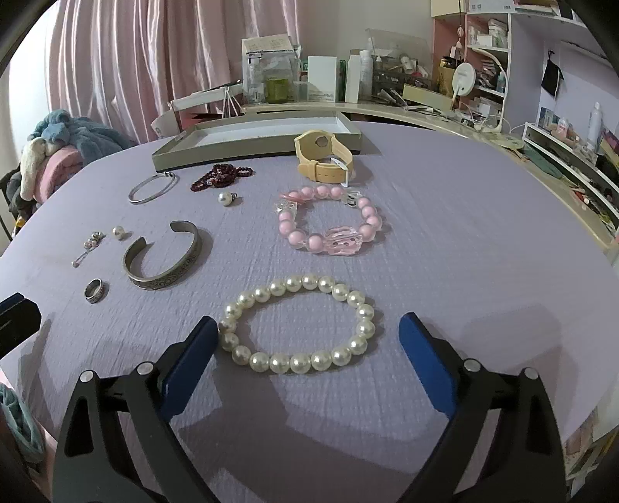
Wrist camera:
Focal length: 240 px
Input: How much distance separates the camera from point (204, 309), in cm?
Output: Depth: 12.5 cm.
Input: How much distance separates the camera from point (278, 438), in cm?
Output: Depth: 7.7 cm.
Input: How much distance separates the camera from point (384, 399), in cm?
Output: Depth: 8.8 cm.
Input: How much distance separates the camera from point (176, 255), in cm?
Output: Depth: 15.8 cm.
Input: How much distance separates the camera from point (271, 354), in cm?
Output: Depth: 10.6 cm.
